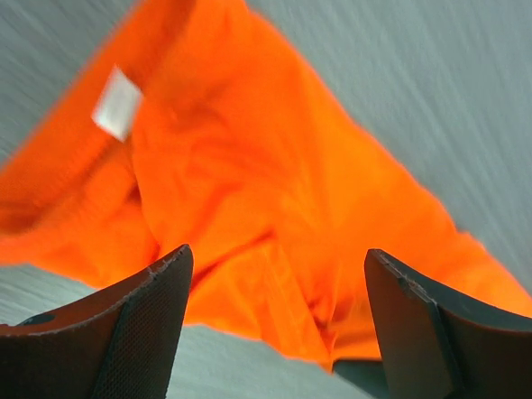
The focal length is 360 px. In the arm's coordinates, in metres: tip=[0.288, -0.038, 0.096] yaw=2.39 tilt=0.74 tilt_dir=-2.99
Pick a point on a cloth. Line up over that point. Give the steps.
Cloth: at (243, 163)
Spot straight below the gripper: (221, 208)
Gap right in the image ≈ 0.016 m
Gap up in the image ≈ 0.024 m
Image right, in the arm's axes = (cos(yaw), sin(yaw)) = (cos(2.39), sin(2.39)) = (-0.731, 0.683)
Image up, in the arm's axes = (-sin(yaw), cos(yaw)) = (-0.683, -0.731)
Move = gap right × image right + gap up × image up = 0.016 × (-0.731, 0.683) + 0.024 × (-0.683, -0.731) = (-0.028, -0.007) m
Goal = tip + move = (0.288, -0.038) + (-0.028, -0.007) = (0.260, -0.045) m
Length of the move = √((-0.028)² + (-0.007)²) = 0.029 m
Lined up before the move (within 0.02 m)? 0.029 ≥ 0.02, so no
